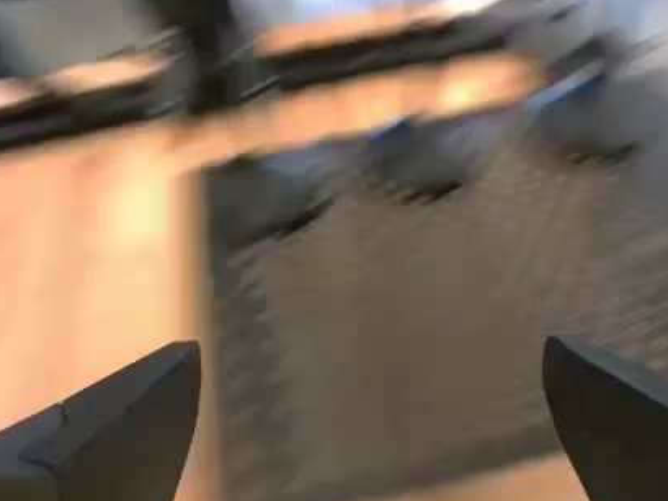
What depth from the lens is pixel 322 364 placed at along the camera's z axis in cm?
22.2

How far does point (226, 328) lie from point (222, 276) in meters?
0.032

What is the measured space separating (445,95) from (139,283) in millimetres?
382

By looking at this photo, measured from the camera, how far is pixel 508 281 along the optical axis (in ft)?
0.804

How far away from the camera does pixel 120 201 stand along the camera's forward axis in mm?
527

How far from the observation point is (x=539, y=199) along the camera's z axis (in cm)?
27.9

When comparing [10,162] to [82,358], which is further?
[10,162]

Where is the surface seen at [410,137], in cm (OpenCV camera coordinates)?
(4.1, -6.1, 29.0)

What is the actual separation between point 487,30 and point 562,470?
530mm

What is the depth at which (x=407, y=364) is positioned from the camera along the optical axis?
0.719ft

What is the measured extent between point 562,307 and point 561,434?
0.146 meters

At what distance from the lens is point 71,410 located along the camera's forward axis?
0.232ft

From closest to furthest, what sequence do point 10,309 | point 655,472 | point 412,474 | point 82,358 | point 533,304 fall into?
point 655,472 < point 412,474 < point 533,304 < point 82,358 < point 10,309

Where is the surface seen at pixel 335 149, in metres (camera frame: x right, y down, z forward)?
(0.001, -0.061, 0.322)

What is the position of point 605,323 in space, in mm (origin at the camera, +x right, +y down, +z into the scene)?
(115, 31, 226)

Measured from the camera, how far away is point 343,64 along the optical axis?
0.642 m

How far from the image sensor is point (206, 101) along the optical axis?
606mm

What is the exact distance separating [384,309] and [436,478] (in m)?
0.076

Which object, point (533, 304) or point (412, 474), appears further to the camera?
point (533, 304)

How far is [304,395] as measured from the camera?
0.698 ft

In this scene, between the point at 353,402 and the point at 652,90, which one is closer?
the point at 353,402

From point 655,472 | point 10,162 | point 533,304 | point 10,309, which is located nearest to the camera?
point 655,472

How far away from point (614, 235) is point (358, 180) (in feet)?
0.439
